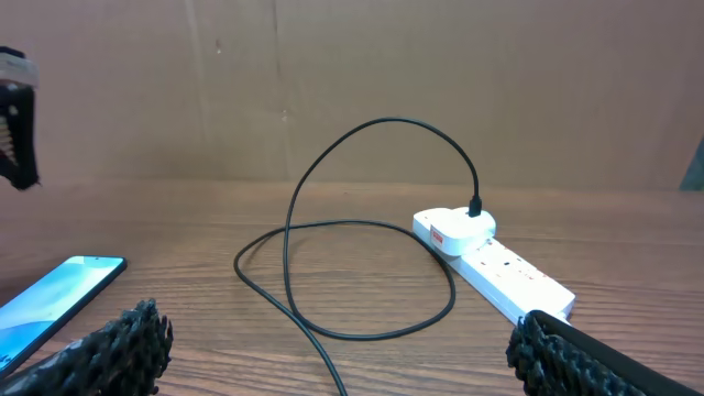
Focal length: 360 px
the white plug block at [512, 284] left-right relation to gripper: Right.
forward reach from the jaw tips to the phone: 203mm.
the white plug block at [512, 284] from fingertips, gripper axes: Right by 156mm / down by 148mm / forward by 205mm.
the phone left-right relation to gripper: Left.
